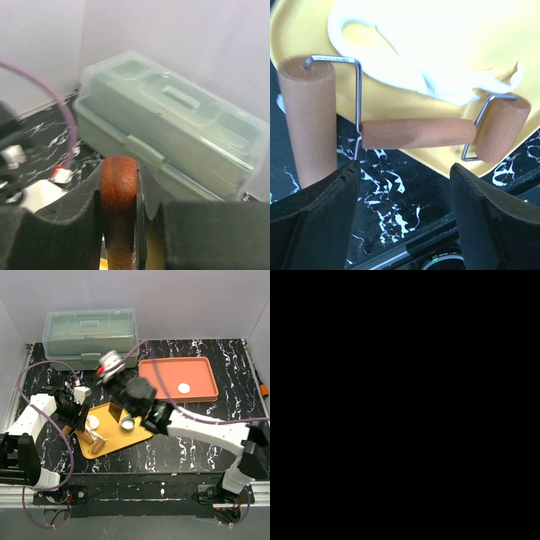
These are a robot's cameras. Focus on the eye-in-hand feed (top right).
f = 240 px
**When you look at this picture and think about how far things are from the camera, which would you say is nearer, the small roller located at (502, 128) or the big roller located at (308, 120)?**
The big roller

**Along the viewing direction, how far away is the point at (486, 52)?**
Approximately 0.19 meters

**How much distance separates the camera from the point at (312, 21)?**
Approximately 0.15 meters

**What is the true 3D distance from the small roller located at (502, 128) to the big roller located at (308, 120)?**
Approximately 0.15 meters

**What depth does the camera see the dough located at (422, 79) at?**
Approximately 0.18 meters

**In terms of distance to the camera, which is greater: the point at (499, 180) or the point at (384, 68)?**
The point at (499, 180)

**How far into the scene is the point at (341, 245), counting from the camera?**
Approximately 0.11 meters

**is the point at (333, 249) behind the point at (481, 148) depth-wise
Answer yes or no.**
No

